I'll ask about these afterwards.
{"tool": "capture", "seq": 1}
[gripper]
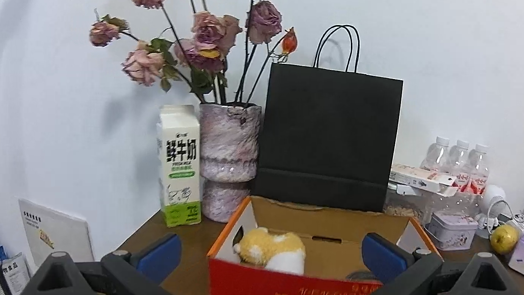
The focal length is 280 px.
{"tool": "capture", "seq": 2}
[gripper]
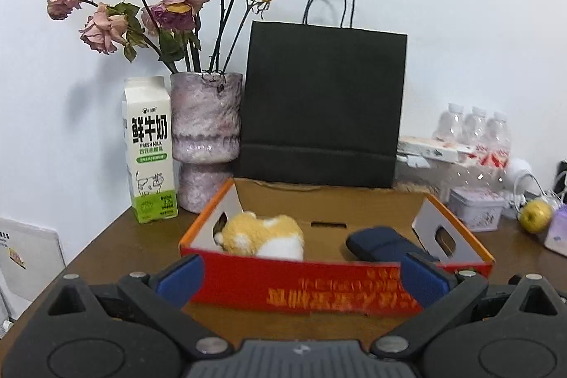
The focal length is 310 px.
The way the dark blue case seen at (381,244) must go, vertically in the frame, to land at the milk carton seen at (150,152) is up.
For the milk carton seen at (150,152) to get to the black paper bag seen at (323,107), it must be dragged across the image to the right.
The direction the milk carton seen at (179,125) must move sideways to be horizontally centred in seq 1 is right.
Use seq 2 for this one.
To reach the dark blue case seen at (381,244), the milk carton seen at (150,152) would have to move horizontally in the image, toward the right.
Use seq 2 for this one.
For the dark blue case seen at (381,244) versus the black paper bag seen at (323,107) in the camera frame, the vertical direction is down.
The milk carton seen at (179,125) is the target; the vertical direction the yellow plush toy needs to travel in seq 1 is up.
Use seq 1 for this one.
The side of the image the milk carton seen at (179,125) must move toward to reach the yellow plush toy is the right.
